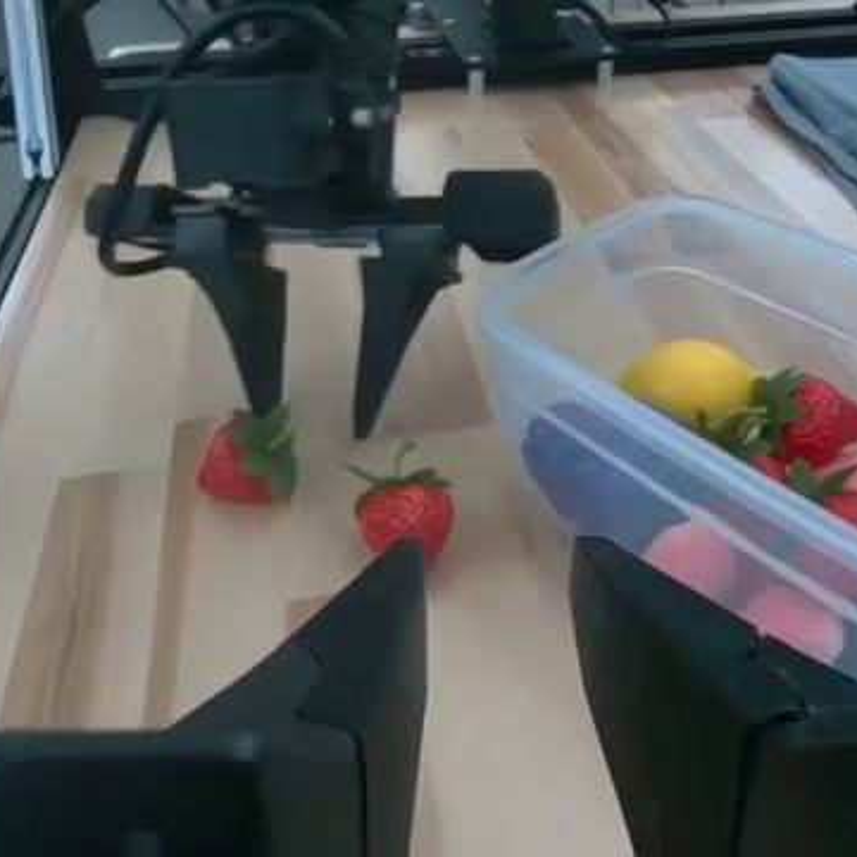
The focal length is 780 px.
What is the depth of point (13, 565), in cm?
27.6
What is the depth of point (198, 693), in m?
0.238
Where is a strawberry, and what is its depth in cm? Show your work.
Pixel: (405, 508)
Opposite edges: (359, 516), (449, 496)
Apparent size = √((449 - 359)² + (516 - 496)²) = 92 px
Real size ≈ 3.3 cm
Distance = focal length × real size / apparent size = 780 × 3.3 / 92 = 28.0 cm
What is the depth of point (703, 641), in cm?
7.2
